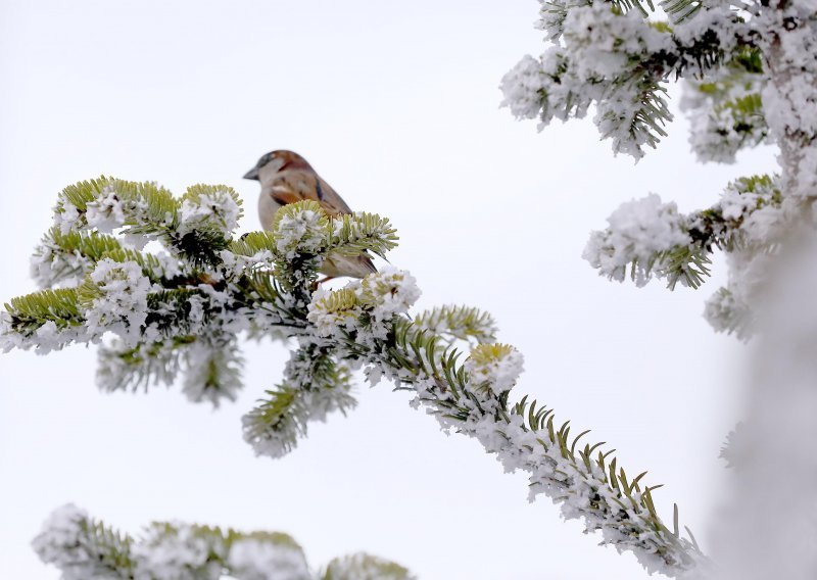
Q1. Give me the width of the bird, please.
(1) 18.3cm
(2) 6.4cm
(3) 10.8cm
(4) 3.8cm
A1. 2

